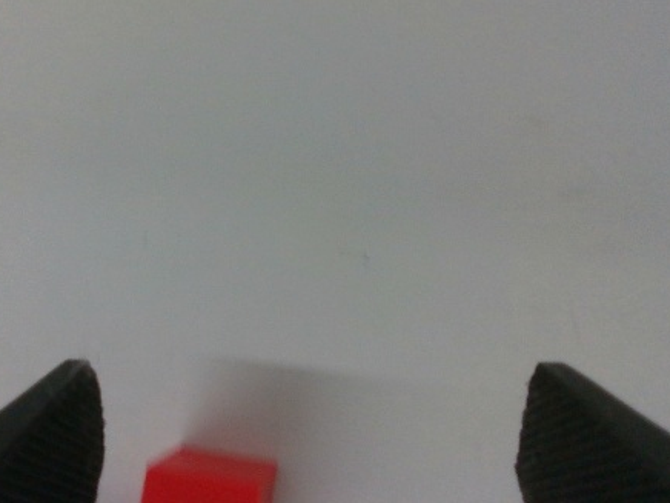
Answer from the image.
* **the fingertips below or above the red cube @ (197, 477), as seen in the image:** above
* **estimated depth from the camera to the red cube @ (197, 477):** 0.303m
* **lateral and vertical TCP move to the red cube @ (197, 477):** left: 0.041m and down: 0.137m
